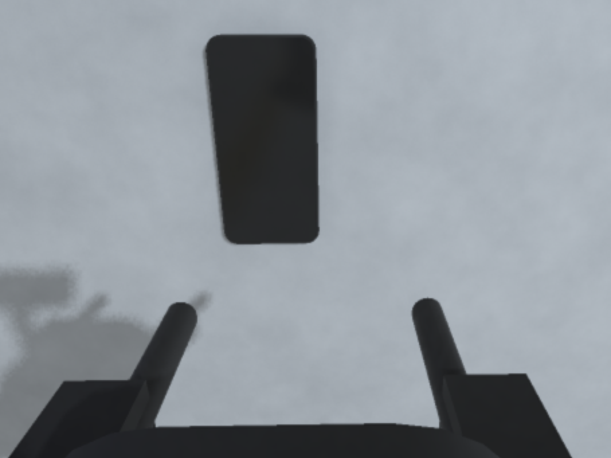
Q1. What is the distance between the camera and point (289, 216)? Don't use digits.
A1. Thirty-nine centimetres

Q2. Estimate how far from the lens the phone at pixel (266, 136) is. Don't use digits.
A2. Thirty-seven centimetres

Q3. How long would a straight line from the phone at pixel (266, 136) to point (251, 98) be? Don't use digits.
A3. Three centimetres

Q4. Find the depth of point (541, 306). Don't use digits.
A4. Forty-three centimetres

Q5. Looking at this photo, what's the depth of point (27, 328)? Don't use digits.
A5. Forty-five centimetres

